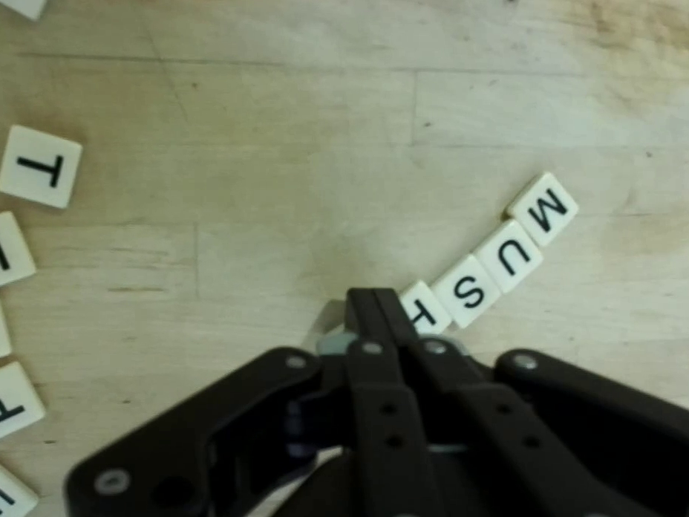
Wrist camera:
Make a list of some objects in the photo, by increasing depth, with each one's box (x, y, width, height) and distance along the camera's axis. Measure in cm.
1. white letter tile: [434, 255, 67, 73], 18.0 cm
2. white letter tile: [507, 172, 72, 75], 18.1 cm
3. white letter tile: [474, 220, 69, 73], 18.1 cm

